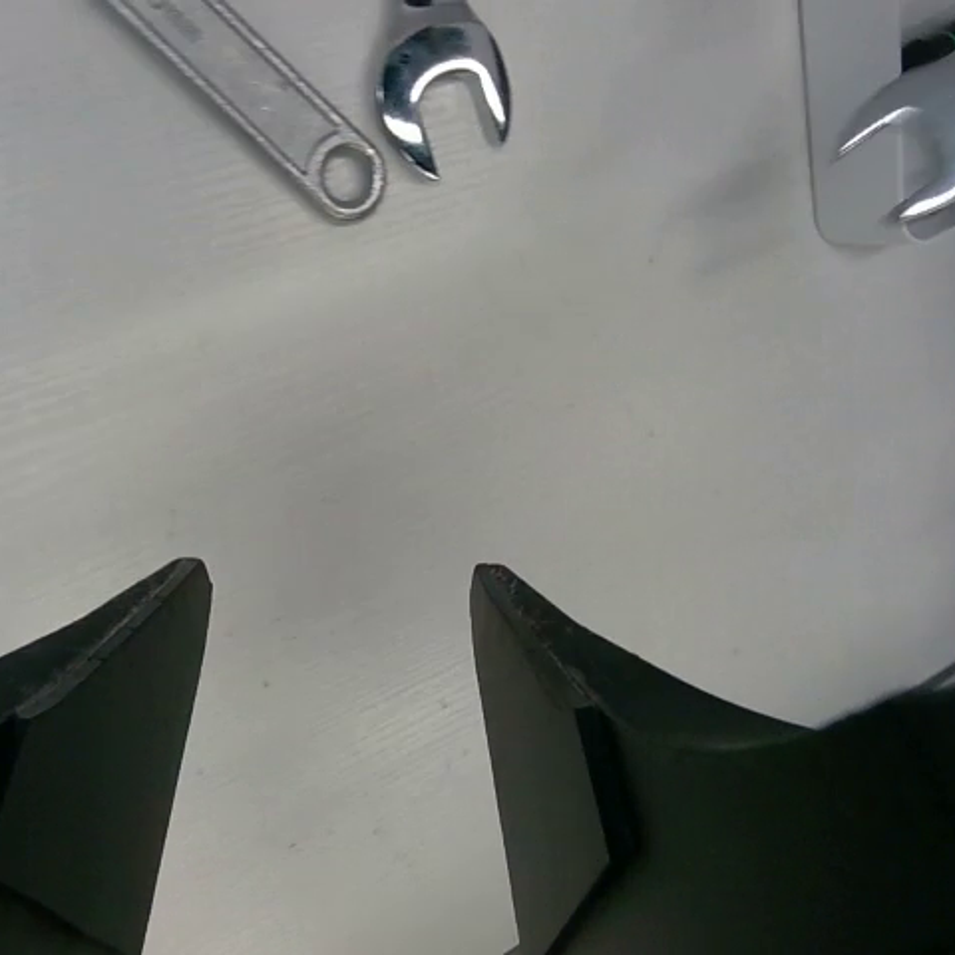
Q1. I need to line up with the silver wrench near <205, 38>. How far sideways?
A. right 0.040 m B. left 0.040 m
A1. B

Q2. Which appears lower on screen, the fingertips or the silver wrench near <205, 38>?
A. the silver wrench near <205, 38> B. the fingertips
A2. B

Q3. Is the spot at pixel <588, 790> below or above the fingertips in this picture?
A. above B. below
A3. B

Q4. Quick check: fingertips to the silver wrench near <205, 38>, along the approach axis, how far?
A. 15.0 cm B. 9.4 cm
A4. A

